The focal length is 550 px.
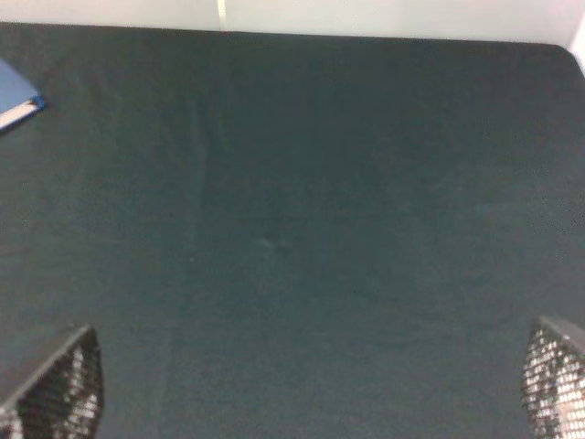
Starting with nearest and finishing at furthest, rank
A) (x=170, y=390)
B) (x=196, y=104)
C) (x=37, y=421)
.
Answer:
(x=37, y=421), (x=170, y=390), (x=196, y=104)

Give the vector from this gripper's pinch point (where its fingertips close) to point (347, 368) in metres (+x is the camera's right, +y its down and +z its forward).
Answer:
(0.035, 0.069, 0.260)

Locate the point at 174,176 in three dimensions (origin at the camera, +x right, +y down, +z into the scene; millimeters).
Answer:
(-105, -42, 496)

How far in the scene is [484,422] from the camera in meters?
0.358

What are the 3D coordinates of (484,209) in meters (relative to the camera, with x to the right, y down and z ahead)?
(0.168, -0.011, 0.477)

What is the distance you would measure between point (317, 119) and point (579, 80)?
0.964 ft

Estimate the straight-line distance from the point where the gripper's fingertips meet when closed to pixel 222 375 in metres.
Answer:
0.270

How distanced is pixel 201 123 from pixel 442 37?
0.309 meters

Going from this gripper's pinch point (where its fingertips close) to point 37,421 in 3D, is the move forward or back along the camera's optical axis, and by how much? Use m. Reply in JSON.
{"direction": "back", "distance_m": 0.022}

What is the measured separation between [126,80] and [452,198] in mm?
357

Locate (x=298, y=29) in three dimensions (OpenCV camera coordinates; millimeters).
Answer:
(10, -225, 645)

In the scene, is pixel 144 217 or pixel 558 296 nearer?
pixel 558 296

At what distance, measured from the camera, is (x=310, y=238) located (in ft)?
1.487

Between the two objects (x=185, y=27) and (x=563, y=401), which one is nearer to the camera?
(x=563, y=401)

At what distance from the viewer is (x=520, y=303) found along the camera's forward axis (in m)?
0.416

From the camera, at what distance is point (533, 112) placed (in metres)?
0.564

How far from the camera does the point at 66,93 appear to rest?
1.870 ft

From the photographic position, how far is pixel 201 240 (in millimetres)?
449

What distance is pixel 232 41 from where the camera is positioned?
2.101 ft

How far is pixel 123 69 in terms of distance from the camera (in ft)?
1.967

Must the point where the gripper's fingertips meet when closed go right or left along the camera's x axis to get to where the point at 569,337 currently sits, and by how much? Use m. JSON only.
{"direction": "right", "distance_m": 0.050}

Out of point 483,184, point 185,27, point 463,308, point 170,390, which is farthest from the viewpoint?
point 185,27

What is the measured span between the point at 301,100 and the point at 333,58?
0.085 m

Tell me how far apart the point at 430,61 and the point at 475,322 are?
0.333 metres

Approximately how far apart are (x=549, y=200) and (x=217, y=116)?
31.9 cm

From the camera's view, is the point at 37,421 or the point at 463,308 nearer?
the point at 37,421

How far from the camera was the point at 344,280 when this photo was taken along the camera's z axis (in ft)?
1.399
